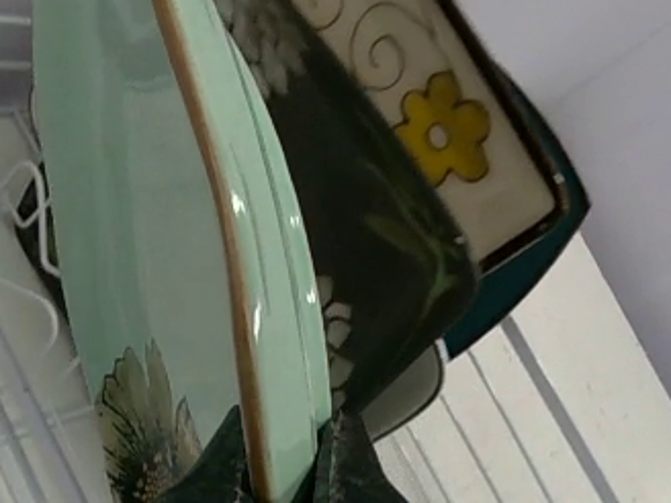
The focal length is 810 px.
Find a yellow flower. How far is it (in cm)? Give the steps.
Location: (444, 127)
Opposite edges: (420, 91), (480, 176)
Span in the image = sqrt((480 - 420)^2 + (176 - 91)^2) = 104 px
Real span ≈ 4.6 cm
Distance from the camera = focal length * real span / span in the image = 810 * 4.6 / 104 = 35.8 cm
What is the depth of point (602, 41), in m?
0.81
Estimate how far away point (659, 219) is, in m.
0.90
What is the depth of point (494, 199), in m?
0.33
